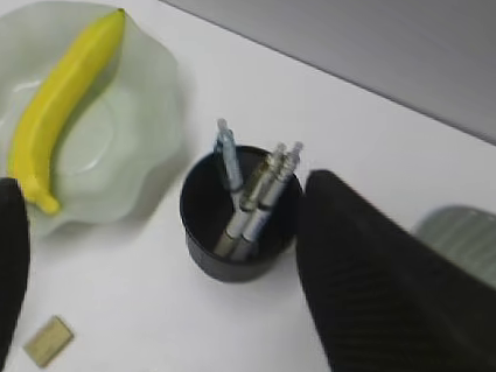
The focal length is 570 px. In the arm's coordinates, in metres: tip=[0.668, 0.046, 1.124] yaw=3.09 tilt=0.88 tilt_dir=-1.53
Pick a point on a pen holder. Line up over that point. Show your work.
Pen holder: pixel (240, 245)
Spot straight below the gripper: (209, 332)
Gap right in the picture ≈ 0.026 m
Gap up in the picture ≈ 0.056 m
Picture right, in the arm's axes = (cos(yaw), sin(yaw)) = (cos(3.09), sin(3.09)) = (-0.999, 0.052)
Picture up, in the arm's axes = (-sin(yaw), cos(yaw)) = (-0.052, -0.999)
Move = gap right × picture right + gap up × picture up = 0.026 × (-0.999, 0.052) + 0.056 × (-0.052, -0.999) = (-0.029, -0.055) m
New position = tip + move = (0.668, 0.046) + (-0.029, -0.055) = (0.639, -0.009) m
Length of the move = √((-0.029)² + (-0.055)²) = 0.062 m
Lined up before the move (within 0.02 m)? 0.062 ≥ 0.02, so no
